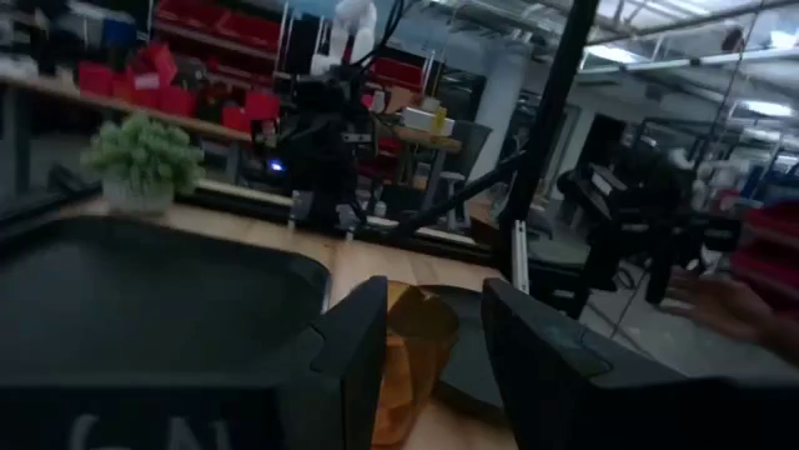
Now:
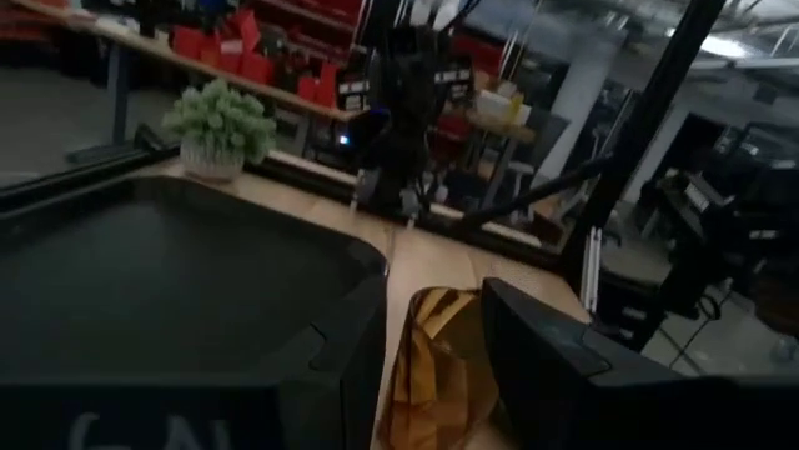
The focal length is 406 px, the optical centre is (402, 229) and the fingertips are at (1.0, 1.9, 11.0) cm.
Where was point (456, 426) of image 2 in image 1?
[404, 406]
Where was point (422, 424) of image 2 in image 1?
[381, 410]
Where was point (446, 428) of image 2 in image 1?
[396, 408]
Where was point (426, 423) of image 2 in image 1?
[382, 408]
